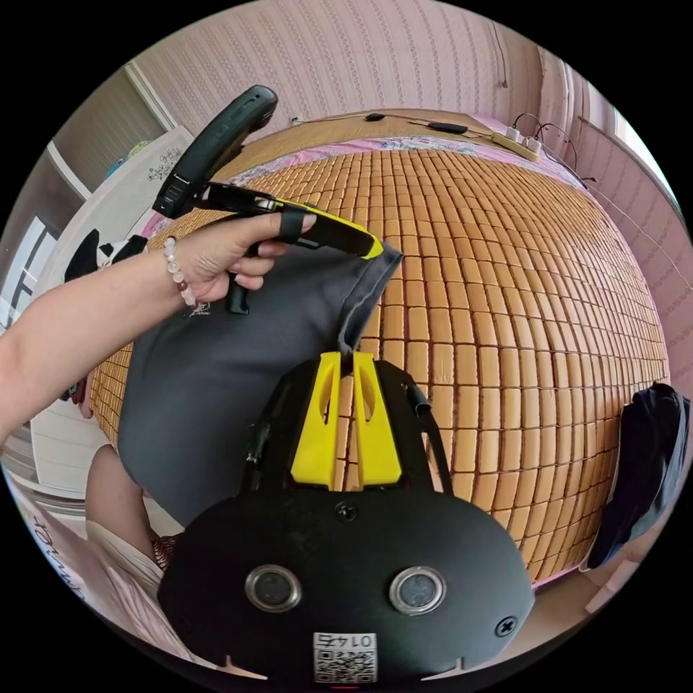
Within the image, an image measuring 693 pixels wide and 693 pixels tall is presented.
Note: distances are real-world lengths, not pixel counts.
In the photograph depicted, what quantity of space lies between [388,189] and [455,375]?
320 millimetres

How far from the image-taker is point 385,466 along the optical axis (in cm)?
6.0

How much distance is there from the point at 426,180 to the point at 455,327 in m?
0.30

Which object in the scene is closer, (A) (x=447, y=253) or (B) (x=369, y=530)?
(B) (x=369, y=530)

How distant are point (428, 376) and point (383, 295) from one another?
0.10 m

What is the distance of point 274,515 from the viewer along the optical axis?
0.04m

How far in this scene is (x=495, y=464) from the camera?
13.1 centimetres

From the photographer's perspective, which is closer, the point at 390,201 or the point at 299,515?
the point at 299,515

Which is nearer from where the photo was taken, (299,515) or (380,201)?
(299,515)

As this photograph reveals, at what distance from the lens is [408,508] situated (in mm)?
44

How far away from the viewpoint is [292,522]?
0.04 metres

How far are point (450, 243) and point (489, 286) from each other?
0.244ft

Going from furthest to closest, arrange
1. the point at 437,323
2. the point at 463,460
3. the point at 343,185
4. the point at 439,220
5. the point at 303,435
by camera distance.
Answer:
the point at 343,185 → the point at 439,220 → the point at 437,323 → the point at 463,460 → the point at 303,435

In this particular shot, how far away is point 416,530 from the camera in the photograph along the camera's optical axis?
3.8 centimetres

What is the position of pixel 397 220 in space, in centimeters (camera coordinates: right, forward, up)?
(6.9, 24.3, 18.5)

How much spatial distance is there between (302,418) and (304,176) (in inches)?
21.02

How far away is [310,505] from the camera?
4.5 centimetres

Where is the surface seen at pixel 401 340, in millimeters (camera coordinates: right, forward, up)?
(50, 185, 12)

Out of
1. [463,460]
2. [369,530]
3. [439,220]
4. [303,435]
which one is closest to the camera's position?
[369,530]

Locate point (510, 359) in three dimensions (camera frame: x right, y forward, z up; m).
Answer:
(0.154, 0.155, -0.006)

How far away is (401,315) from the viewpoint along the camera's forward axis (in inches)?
7.58

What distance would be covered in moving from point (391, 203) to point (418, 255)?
126 millimetres

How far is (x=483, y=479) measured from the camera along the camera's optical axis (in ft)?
0.42
